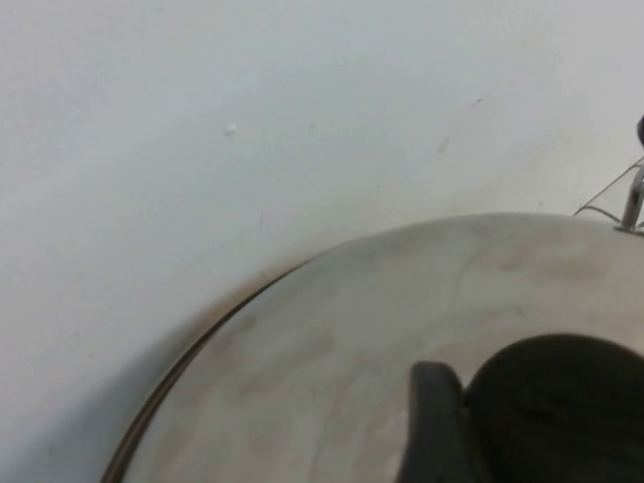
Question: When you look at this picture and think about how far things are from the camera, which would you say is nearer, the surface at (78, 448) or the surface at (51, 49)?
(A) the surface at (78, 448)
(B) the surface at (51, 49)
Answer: (B)

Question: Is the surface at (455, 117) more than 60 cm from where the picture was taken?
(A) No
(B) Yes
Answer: (A)

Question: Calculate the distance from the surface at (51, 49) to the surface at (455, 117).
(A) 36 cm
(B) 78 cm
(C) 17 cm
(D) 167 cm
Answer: (C)

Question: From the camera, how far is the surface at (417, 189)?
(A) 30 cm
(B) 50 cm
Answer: (A)

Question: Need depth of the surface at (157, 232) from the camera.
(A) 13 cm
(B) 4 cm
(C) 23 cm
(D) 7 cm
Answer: (C)

